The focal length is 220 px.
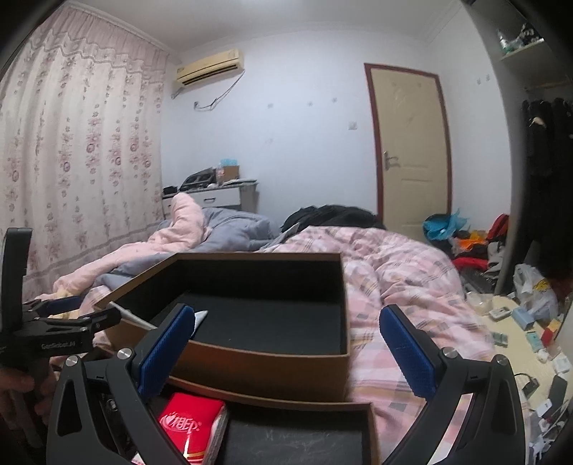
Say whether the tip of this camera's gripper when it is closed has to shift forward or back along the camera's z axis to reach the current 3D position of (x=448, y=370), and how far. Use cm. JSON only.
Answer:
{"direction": "back", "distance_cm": 7.8}

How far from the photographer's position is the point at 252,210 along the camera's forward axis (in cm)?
214.1

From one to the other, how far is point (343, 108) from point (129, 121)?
2007mm

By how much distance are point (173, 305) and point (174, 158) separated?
2413mm

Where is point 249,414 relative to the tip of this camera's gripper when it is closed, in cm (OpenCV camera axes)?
(-3.3, 11.6, 2.5)

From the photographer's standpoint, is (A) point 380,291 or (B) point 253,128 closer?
(A) point 380,291

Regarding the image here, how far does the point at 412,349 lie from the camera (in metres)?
0.071

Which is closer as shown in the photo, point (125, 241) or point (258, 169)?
point (125, 241)

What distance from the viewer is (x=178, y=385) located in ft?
0.530

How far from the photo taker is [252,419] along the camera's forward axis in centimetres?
15.0

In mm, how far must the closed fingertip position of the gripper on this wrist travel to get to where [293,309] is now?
221

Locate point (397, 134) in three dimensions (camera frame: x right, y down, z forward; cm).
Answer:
(113.2, -111.2, 180.2)

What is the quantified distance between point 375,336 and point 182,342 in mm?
229

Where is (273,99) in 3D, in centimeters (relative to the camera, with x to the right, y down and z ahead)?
(-11.5, -148.8, 189.6)

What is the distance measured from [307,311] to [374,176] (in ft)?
6.677

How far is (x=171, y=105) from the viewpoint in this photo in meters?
2.005

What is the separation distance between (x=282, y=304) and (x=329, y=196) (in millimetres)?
1924

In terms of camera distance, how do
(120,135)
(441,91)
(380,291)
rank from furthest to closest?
1. (441,91)
2. (120,135)
3. (380,291)

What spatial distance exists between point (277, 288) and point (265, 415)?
232mm

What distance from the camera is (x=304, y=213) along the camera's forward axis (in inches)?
46.45

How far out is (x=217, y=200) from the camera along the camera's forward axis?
187.3cm

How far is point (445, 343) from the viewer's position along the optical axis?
0.677 feet

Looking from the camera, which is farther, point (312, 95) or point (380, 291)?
point (312, 95)

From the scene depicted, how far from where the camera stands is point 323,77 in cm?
174.6

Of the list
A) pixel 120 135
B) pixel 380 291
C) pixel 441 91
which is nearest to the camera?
pixel 380 291

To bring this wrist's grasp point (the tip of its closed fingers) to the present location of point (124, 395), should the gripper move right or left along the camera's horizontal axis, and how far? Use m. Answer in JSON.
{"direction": "left", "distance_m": 0.049}

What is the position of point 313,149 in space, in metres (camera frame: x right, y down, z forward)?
(0.279, -0.936, 2.012)
